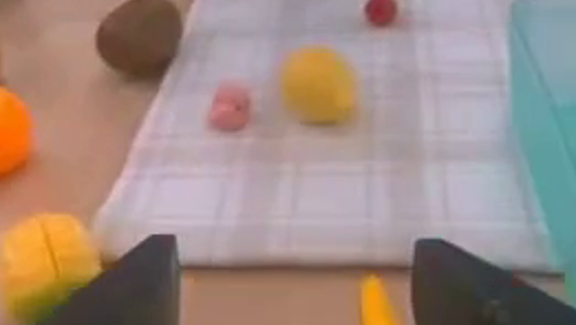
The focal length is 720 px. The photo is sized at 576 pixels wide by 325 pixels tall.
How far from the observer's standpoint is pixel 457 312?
93 millimetres

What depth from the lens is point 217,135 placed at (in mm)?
438

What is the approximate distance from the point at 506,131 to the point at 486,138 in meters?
0.01

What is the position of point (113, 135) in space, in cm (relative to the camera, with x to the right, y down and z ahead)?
(-11.3, -1.7, 45.5)

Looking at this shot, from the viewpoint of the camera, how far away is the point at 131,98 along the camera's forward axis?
489 mm

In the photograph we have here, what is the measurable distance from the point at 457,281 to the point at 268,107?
0.37 metres

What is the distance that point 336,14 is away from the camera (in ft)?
1.79

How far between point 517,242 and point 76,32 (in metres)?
0.39

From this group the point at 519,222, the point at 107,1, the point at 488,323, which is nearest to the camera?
the point at 488,323

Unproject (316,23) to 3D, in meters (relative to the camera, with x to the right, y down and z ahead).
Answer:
(0.020, -0.103, 0.536)

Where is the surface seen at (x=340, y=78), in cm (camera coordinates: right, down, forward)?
(3.0, -4.9, 42.4)

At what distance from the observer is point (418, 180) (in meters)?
0.39

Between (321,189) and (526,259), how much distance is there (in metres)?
0.11

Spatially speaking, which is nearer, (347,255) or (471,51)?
(347,255)

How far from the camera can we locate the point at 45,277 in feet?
1.02

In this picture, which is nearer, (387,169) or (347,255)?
(347,255)

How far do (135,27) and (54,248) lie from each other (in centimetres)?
21.8

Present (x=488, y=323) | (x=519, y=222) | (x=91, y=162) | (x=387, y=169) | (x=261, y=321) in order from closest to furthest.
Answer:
(x=488, y=323)
(x=261, y=321)
(x=519, y=222)
(x=387, y=169)
(x=91, y=162)

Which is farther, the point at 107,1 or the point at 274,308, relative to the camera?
the point at 107,1

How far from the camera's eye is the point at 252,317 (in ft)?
1.09

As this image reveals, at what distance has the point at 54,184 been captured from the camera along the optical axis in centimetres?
42.1

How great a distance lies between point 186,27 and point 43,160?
169mm

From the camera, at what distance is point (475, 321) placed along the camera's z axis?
0.09m
